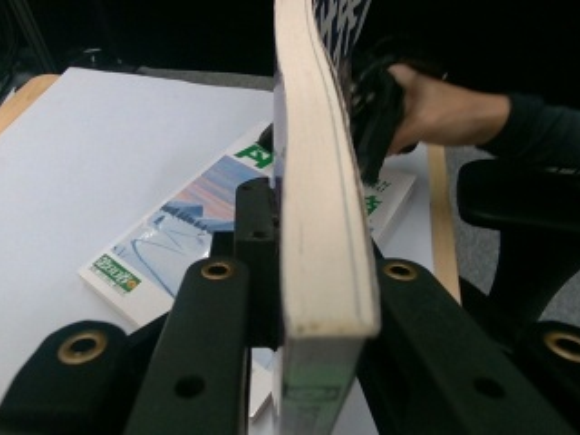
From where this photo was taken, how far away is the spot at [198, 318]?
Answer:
approx. 0.062 meters
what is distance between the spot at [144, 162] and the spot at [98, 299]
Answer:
approx. 0.171 meters
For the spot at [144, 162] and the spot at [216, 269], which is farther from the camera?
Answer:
the spot at [144, 162]
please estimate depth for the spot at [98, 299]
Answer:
approx. 0.318 meters
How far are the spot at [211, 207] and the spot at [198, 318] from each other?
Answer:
approx. 0.311 meters
